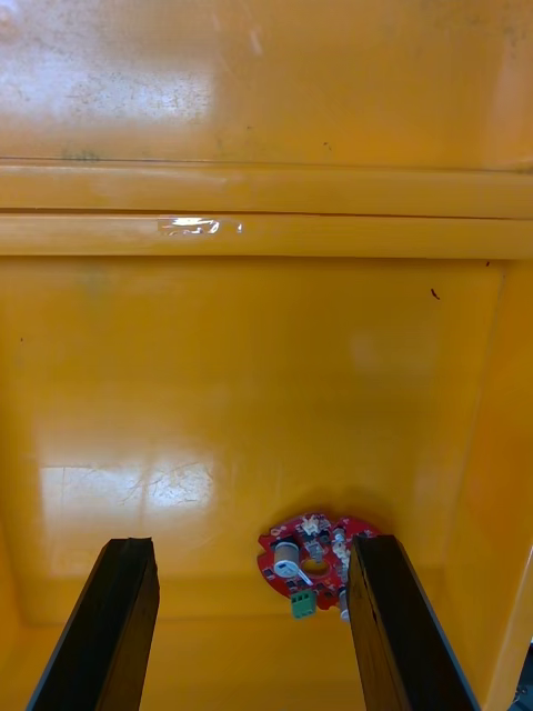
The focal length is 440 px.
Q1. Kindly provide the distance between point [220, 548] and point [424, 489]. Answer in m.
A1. approximately 0.142 metres

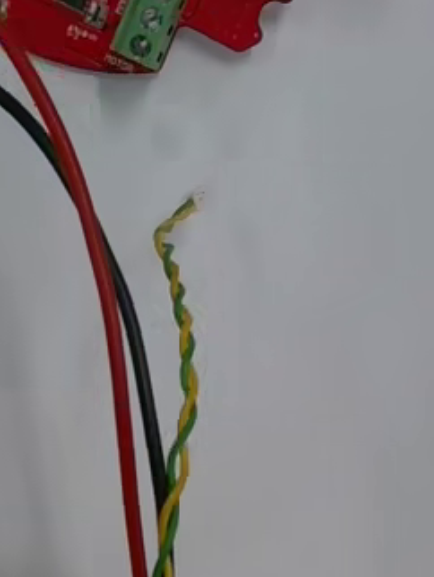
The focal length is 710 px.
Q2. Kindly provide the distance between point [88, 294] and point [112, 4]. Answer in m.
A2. approximately 0.058 metres

